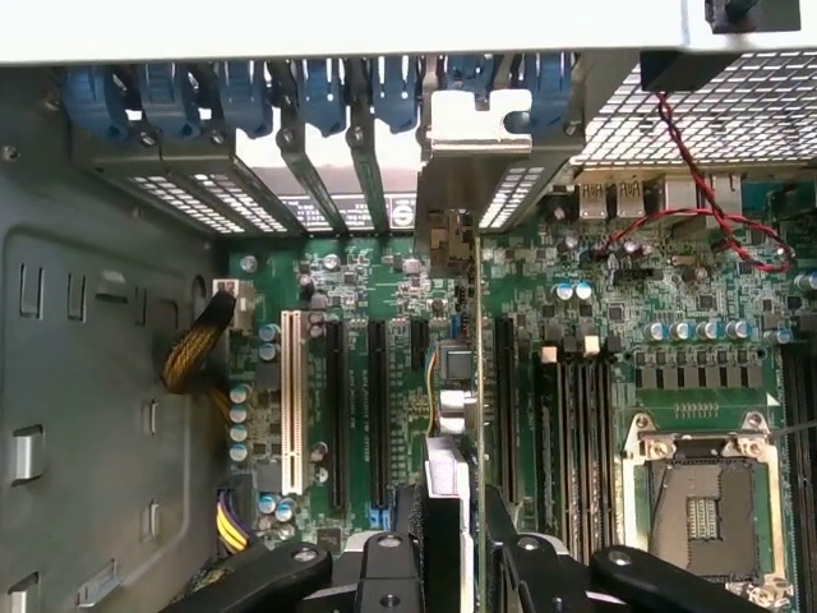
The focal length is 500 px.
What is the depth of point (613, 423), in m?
0.248
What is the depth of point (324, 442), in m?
0.248
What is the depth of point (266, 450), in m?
0.248
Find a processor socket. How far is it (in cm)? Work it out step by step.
Position in the image: (702, 499)
Endpoints: (623, 511), (782, 509)
Size in pixels = √((782 − 623)² + (511 − 509)²) = 159 px
Actual size ≈ 7.8 cm
Distance from the camera = focal length × actual size / size in pixels = 500 × 7.8 / 159 = 24.5 cm
